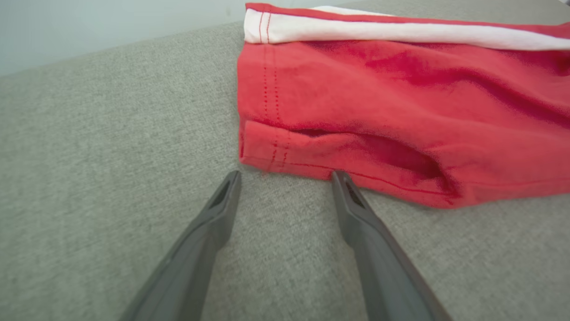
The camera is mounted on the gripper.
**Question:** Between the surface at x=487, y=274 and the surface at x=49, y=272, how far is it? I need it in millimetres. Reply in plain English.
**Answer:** The surface at x=487, y=274 lies at a distance from the surface at x=49, y=272 of about 157 mm.

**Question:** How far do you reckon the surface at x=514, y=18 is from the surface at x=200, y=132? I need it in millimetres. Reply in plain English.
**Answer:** The actual distance between the surface at x=514, y=18 and the surface at x=200, y=132 is close to 336 mm.

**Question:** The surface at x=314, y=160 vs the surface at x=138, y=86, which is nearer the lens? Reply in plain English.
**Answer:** In the depth comparison of the surface at x=314, y=160 and the surface at x=138, y=86, the closer one is the surface at x=314, y=160.

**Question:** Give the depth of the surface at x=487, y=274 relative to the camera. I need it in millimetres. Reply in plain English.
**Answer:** The z-distance from the camera to the surface at x=487, y=274 is 85 mm.

